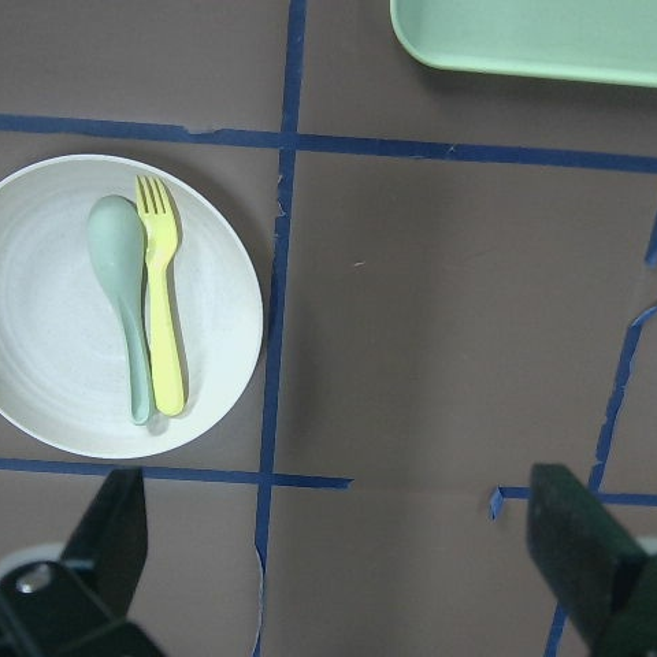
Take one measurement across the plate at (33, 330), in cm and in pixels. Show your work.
Actual size ≈ 19.8 cm
Edges: (69, 452), (136, 163)
Apparent size = √((136 − 69)² + (452 − 163)²) = 297 px
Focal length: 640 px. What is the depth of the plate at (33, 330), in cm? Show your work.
Distance from the camera = focal length × actual size / apparent size = 640 × 19.8 / 297 = 42.7 cm
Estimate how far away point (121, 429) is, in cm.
44.2
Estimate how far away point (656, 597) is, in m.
0.09
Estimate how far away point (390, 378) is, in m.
0.44
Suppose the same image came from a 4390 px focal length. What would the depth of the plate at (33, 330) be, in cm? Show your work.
Distance from the camera = focal length × actual size / apparent size = 4390 × 19.8 / 297 = 292.7 cm
